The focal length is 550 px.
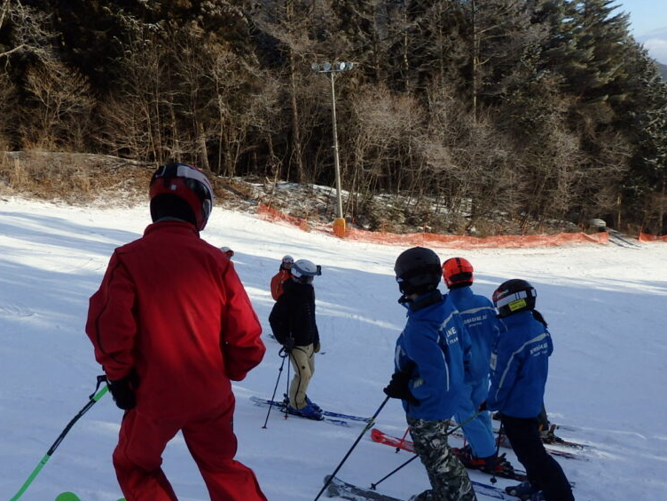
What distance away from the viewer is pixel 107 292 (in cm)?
221

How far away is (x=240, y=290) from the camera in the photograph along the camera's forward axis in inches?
96.0

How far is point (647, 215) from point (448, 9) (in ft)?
60.9

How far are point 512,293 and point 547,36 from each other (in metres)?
38.6

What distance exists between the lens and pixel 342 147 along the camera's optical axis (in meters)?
30.1

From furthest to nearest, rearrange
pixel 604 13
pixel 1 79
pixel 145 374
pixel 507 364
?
pixel 604 13 > pixel 1 79 > pixel 507 364 > pixel 145 374

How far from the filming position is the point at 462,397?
3.41m

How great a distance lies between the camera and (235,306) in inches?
93.6

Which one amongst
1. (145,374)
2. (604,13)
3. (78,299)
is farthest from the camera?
(604,13)

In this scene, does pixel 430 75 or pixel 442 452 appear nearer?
pixel 442 452

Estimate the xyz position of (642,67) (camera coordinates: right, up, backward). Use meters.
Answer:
(21.05, 12.43, -40.05)

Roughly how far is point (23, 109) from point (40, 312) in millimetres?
22154

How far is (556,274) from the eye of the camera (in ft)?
55.6

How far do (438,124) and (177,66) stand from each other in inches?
537

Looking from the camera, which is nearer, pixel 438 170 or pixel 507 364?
pixel 507 364

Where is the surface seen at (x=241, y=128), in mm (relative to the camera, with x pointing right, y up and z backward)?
(-4630, 6072, -27923)

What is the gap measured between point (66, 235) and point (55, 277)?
12.0ft

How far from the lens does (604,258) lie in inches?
838

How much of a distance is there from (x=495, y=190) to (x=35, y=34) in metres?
23.6

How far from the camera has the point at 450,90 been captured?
32.5 metres

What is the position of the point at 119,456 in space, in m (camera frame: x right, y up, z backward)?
(-0.95, -0.91, -2.35)

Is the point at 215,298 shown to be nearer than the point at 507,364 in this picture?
Yes

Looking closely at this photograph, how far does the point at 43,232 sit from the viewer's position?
13054mm
